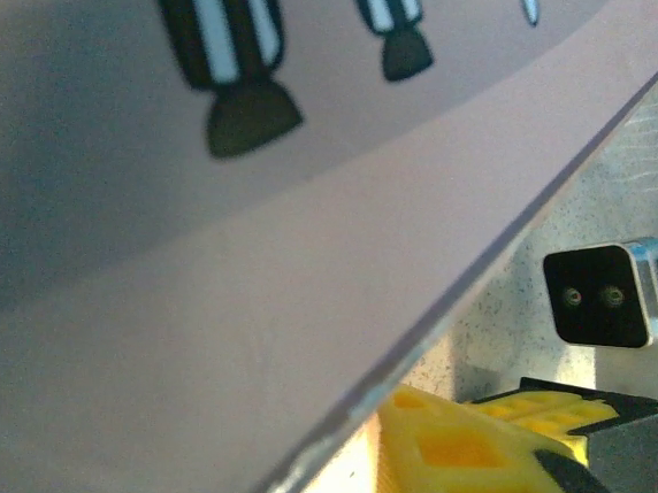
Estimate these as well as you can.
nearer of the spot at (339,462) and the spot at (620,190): the spot at (339,462)
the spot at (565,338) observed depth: 19.8cm
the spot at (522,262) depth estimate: 23.2cm
